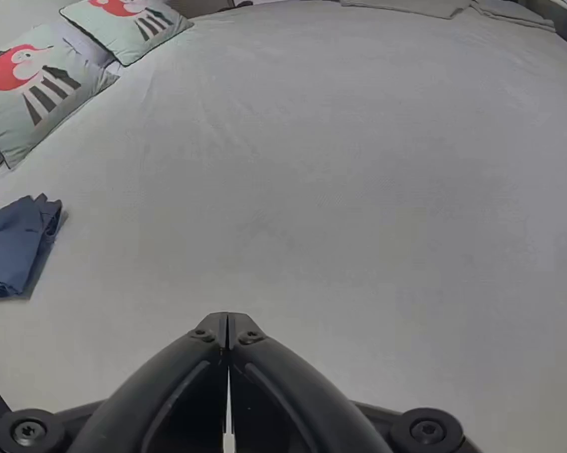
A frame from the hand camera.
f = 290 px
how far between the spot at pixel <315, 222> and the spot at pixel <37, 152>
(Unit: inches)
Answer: 27 in
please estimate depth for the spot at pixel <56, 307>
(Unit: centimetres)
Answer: 24 cm
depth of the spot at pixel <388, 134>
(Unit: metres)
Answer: 0.31 m
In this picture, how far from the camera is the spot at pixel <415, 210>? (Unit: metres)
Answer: 0.24 m
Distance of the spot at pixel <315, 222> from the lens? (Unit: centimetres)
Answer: 26 cm
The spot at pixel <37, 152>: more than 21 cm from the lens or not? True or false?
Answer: true
